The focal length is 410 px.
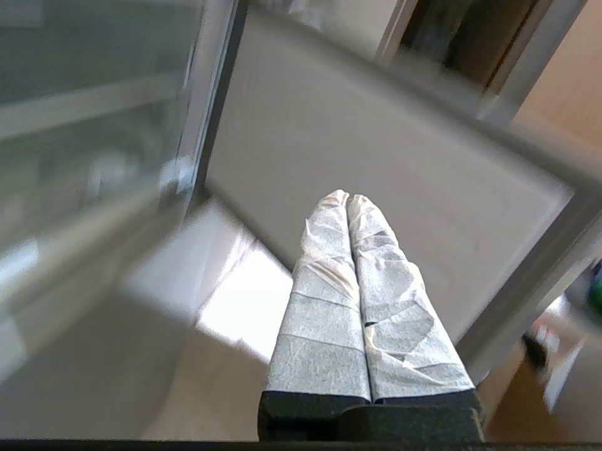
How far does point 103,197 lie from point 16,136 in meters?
0.155

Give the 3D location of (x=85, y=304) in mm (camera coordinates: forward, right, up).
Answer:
(534, -280, -103)

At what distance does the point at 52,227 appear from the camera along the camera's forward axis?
0.421m

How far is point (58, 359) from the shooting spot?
1.703ft

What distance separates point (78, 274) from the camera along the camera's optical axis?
494 millimetres

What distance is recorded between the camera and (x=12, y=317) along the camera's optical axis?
16.29 inches

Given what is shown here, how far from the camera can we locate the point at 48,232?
417mm

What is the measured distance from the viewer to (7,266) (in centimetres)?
38.0

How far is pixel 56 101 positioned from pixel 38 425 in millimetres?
415

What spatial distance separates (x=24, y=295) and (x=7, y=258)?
0.058 m

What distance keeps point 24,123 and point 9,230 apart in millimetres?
98

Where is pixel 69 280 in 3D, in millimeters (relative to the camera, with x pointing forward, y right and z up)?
(480, -271, -64)

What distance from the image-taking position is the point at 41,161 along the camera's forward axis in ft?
1.230

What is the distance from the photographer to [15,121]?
33.1 centimetres

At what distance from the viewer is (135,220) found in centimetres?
56.9

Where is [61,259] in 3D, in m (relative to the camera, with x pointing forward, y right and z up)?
(0.452, -0.264, -0.037)
